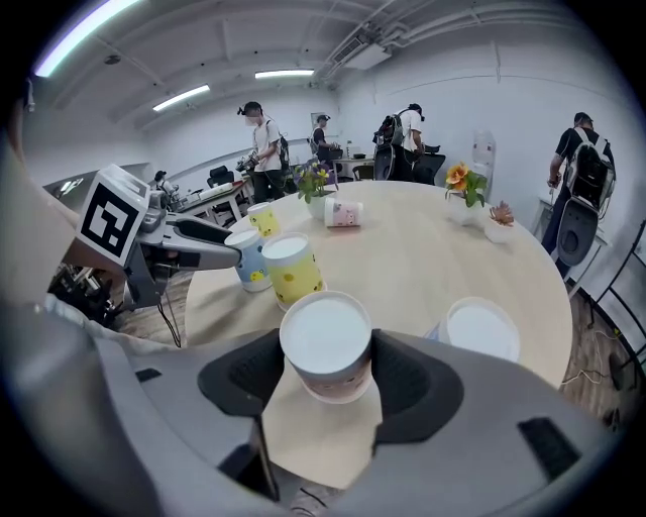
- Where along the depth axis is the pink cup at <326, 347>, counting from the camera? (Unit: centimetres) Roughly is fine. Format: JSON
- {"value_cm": 7}
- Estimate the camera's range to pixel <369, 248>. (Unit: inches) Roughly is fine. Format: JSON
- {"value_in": 11}
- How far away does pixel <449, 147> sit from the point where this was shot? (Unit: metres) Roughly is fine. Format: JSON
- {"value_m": 1.64}
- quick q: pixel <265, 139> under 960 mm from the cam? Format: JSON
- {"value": false}
